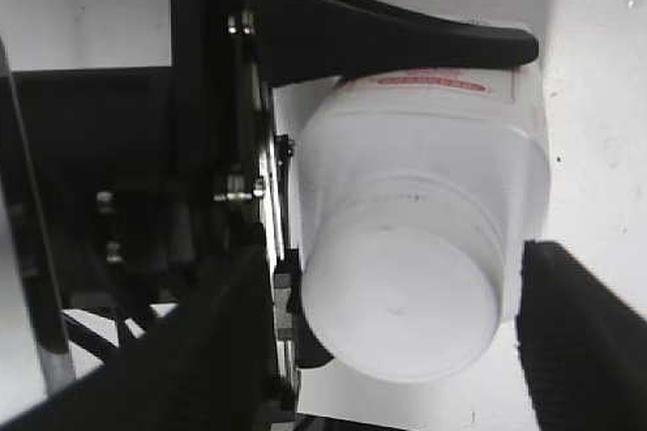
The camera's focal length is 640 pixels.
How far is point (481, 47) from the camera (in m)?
0.158
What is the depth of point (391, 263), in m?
0.114
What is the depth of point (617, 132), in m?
0.224
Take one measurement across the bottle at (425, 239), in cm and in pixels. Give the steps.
True size ≈ 6.8 cm
Endpoints: (419, 70), (430, 379)
Size in the image = sqrt((430 - 419)^2 + (379 - 70)^2) = 309 px
